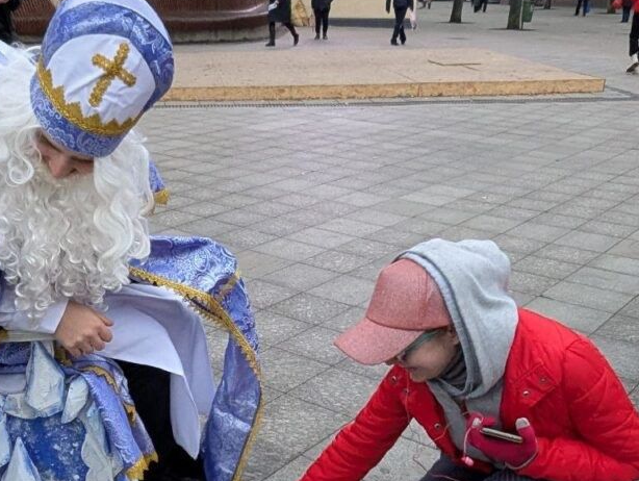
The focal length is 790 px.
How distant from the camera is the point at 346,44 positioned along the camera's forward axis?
1705 cm

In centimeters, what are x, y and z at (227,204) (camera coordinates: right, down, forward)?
(-65, -25, 552)

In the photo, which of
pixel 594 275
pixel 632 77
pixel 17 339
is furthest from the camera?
pixel 632 77

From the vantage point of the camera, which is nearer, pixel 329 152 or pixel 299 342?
pixel 299 342

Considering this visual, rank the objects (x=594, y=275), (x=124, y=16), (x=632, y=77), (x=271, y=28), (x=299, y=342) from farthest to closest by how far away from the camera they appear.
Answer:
(x=271, y=28), (x=632, y=77), (x=594, y=275), (x=299, y=342), (x=124, y=16)

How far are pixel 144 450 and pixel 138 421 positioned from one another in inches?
3.1

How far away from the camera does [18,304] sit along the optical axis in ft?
5.77

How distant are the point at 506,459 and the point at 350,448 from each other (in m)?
0.38

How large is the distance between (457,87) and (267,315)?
7.46 m

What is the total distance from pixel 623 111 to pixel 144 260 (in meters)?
8.65

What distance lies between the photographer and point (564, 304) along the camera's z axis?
153 inches

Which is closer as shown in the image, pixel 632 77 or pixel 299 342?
pixel 299 342

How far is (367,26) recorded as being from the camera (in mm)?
22272

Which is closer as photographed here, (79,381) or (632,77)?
(79,381)

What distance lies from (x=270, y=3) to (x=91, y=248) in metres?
15.4

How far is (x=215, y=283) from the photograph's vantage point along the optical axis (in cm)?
208

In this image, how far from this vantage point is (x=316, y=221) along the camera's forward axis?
5.18 m

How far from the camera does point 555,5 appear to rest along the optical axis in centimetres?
4015

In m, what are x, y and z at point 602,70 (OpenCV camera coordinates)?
(4.61, -2.76, 13.46)

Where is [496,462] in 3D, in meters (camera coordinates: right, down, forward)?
(0.40, 0.50, 1.75)

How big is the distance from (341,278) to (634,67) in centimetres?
1047

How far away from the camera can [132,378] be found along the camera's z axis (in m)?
2.14

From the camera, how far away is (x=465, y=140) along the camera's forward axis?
7935 millimetres
